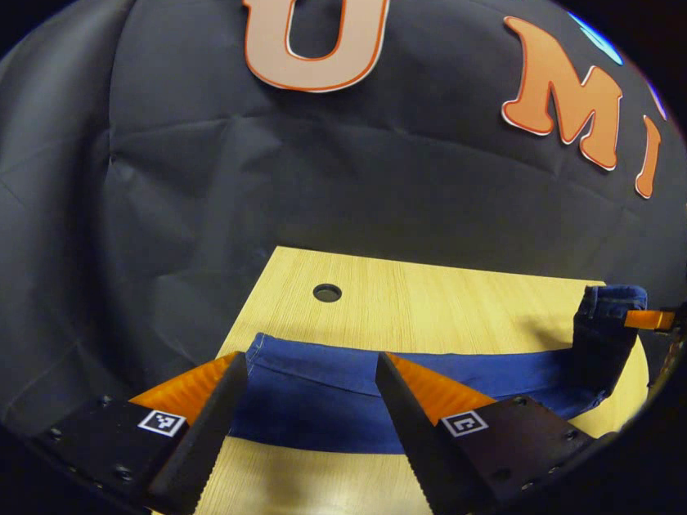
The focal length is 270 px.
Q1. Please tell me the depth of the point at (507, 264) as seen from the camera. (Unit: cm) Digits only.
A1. 60.5

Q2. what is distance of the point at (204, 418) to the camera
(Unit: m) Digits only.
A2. 0.069

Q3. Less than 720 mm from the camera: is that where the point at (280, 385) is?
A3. yes

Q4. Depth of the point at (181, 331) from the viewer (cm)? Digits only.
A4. 62.7

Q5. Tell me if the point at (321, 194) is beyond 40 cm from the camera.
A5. yes

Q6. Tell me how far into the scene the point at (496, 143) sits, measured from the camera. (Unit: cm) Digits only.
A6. 37.1

